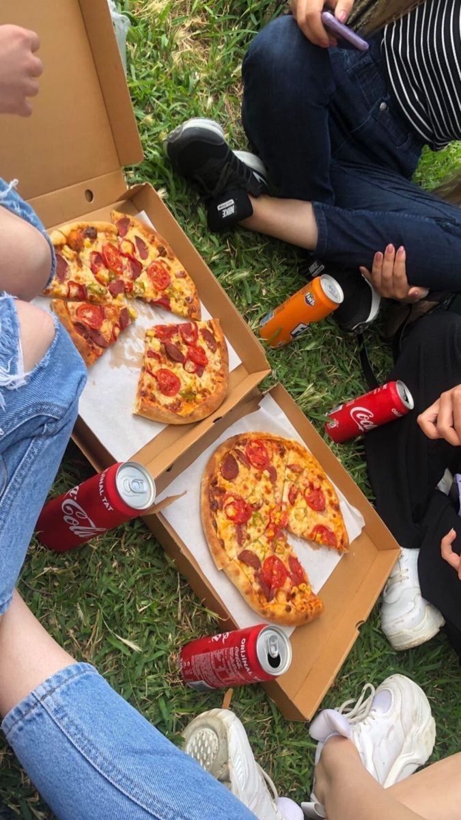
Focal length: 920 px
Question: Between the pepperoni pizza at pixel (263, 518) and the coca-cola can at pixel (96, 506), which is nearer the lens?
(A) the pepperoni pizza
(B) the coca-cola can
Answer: B

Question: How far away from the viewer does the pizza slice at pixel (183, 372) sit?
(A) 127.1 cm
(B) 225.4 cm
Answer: A

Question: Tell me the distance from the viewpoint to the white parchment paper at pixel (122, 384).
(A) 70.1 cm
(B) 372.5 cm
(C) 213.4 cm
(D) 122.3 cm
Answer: D

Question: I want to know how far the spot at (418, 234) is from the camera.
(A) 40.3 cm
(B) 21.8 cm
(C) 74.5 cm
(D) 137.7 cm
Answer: D

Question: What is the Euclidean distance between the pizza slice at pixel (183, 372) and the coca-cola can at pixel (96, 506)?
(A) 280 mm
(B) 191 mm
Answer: A

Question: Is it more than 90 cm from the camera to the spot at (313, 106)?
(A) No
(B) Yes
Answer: B

